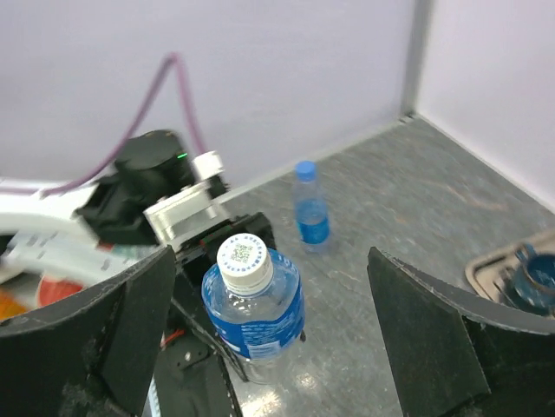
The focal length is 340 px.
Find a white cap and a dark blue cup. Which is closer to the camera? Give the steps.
White cap: at (245, 265), depth ≈ 19.2 cm
Dark blue cup: at (534, 277), depth ≈ 56.7 cm
Compare the depths: 19.2 < 56.7
Closer: white cap
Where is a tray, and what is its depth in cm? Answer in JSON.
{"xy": [490, 271], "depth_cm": 61.3}
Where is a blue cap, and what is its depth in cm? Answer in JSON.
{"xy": [305, 169], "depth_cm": 54.6}
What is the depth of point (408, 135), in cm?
88.8
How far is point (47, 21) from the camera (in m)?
0.527
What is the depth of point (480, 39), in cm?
69.8
